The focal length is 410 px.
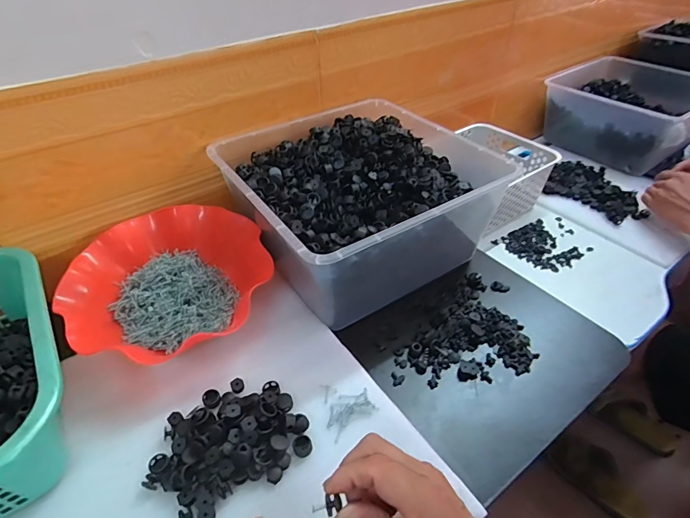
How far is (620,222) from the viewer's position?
0.822m

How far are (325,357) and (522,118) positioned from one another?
96.1cm

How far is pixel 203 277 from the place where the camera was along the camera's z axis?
513 mm

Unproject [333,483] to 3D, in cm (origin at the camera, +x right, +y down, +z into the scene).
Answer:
(-0.8, 15.3, 28.0)

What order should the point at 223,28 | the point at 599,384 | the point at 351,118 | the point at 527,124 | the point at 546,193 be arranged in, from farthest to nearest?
1. the point at 527,124
2. the point at 223,28
3. the point at 546,193
4. the point at 351,118
5. the point at 599,384

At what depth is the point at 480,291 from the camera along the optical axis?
21.21 inches

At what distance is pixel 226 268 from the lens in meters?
0.544

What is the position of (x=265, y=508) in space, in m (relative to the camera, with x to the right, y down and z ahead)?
(-0.067, 0.209, 0.345)

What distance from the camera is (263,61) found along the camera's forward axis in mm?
557

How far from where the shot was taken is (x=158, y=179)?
55.2cm

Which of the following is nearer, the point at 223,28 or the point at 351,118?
the point at 351,118

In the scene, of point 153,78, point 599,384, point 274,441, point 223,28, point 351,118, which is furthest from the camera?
point 223,28

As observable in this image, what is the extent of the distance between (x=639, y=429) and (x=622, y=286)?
0.802 meters

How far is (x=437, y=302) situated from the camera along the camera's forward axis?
51.6cm

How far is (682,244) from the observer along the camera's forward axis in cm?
75.7

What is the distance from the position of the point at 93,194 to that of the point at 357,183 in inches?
13.06

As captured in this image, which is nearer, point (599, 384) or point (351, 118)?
point (599, 384)

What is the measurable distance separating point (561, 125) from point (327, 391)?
0.977 metres

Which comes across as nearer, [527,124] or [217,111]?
[217,111]

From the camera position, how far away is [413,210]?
47.0cm

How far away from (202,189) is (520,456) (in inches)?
19.66

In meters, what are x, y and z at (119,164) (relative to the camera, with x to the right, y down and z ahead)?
(-0.282, -0.118, 0.515)

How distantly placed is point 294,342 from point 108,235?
0.911 ft
